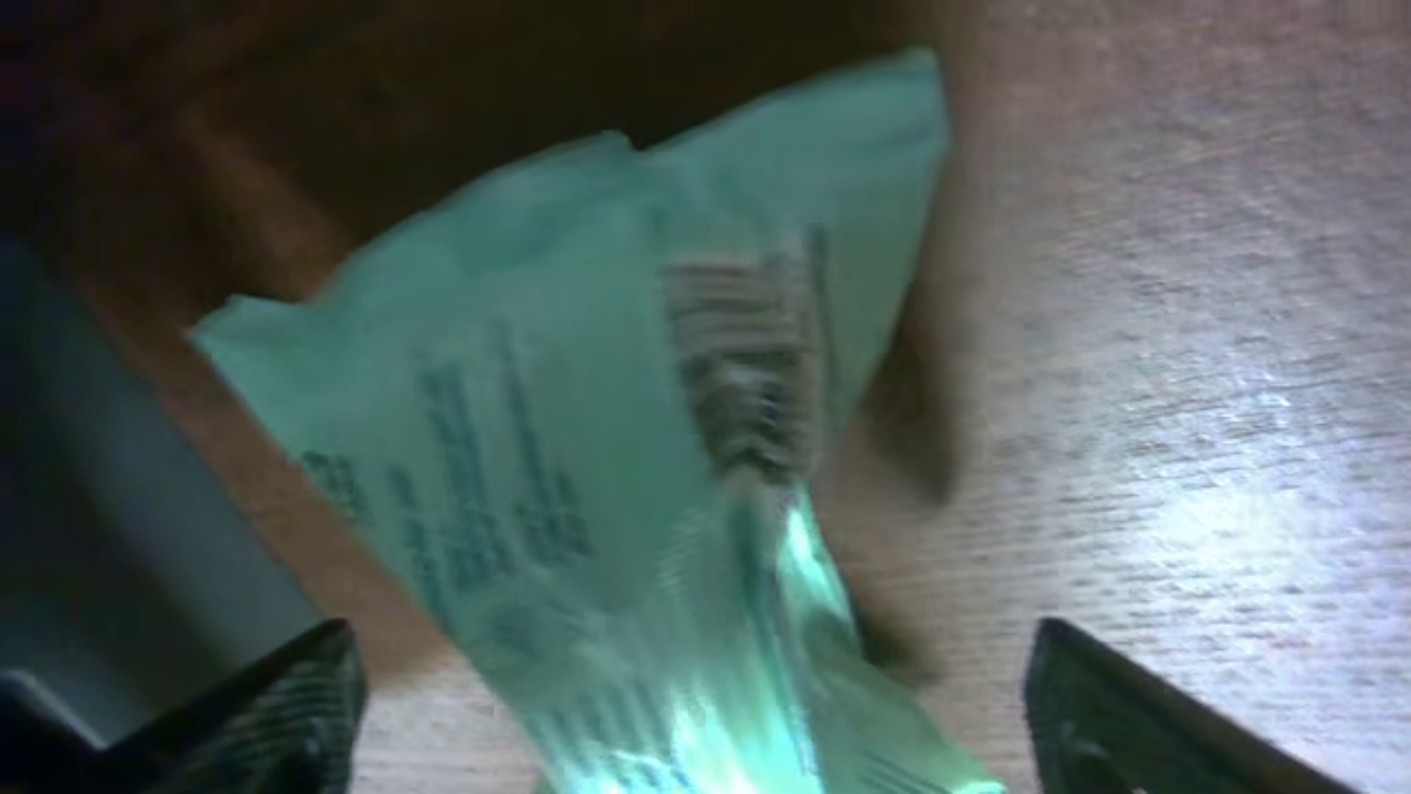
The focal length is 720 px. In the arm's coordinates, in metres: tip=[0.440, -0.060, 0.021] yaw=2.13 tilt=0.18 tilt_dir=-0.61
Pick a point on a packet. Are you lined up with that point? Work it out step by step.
Packet: at (594, 440)
Spot straight below the gripper: (697, 657)
Error right in the picture: about -0.007 m
Error up in the picture: about 0.041 m
Picture right, in the arm's axes = (cos(yaw), sin(yaw)) = (cos(2.13), sin(2.13)) = (-0.531, 0.848)
Picture up, in the arm's axes = (-sin(yaw), cos(yaw)) = (-0.848, -0.531)
Move = error right * picture right + error up * picture up = -0.007 * (-0.531, 0.848) + 0.041 * (-0.848, -0.531) = (-0.031, -0.028) m
Target = tip + move = (0.440, -0.060) + (-0.031, -0.028) = (0.409, -0.088) m
Distance to move = sqrt((-0.031)^2 + (-0.028)^2) = 0.042 m
Lined up (within 0.02 m)? 0.042 >= 0.02, so no
